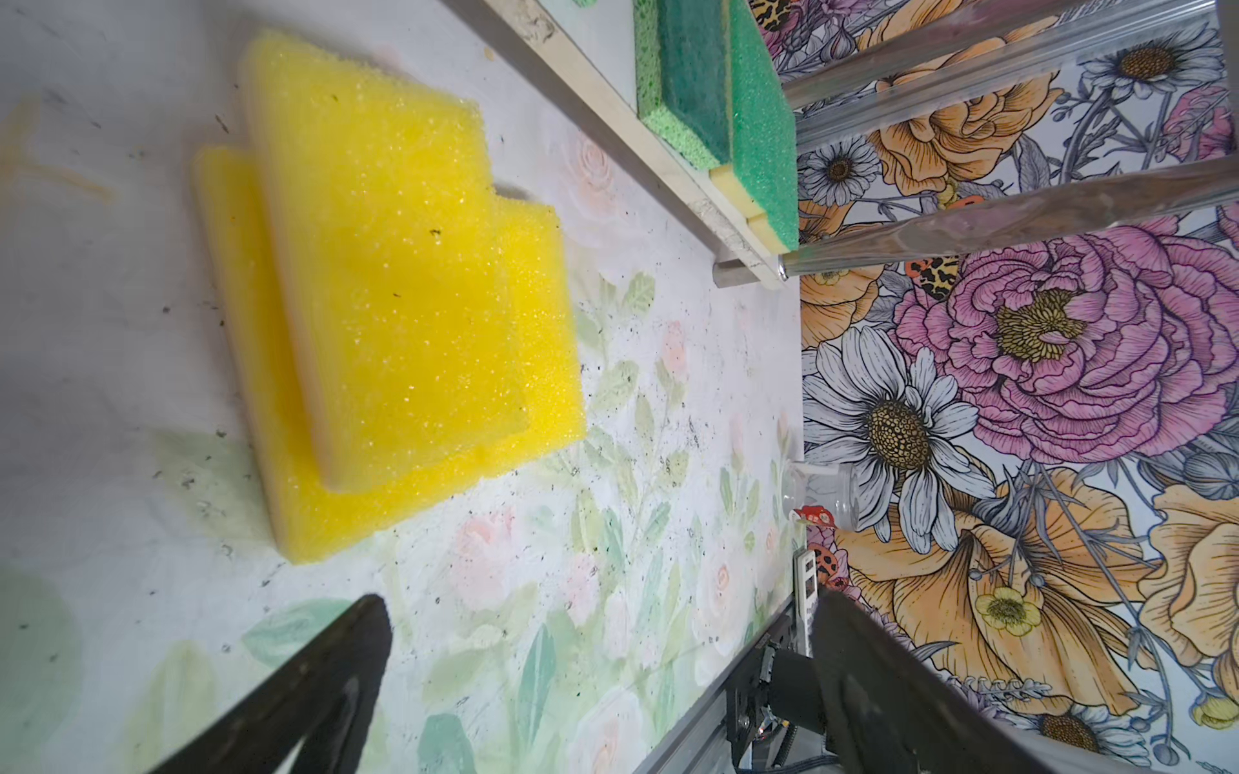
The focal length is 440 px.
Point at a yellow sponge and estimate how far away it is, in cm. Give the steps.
Pixel: (372, 149)
Endpoints: (278, 268), (494, 227)
Size in pixels = sqrt((494 - 278)**2 + (268 - 227)**2) = 220 px
True size ~ 6.7 cm
Distance from the camera = focal length * true size / size in pixels = 440 * 6.7 / 220 = 13.4 cm
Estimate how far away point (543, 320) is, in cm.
21.2
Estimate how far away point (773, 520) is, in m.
0.565
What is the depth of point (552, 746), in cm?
23.5
